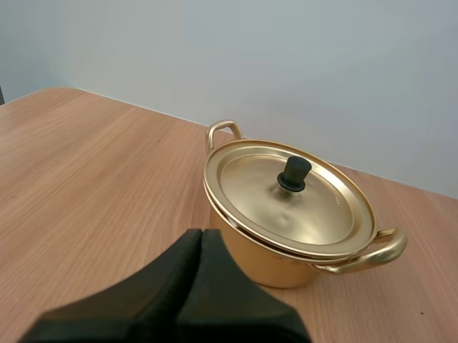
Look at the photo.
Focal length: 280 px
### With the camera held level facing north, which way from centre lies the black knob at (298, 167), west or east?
East.

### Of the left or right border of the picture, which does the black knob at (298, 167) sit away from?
Left.

